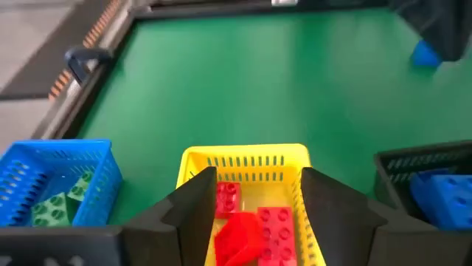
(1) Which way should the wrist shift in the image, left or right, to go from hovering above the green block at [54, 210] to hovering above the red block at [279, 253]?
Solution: Right
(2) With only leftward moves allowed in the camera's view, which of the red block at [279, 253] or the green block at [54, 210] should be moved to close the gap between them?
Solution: The red block
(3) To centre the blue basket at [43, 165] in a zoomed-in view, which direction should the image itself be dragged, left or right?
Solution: Right
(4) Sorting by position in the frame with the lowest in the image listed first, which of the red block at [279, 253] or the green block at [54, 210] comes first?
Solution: The red block
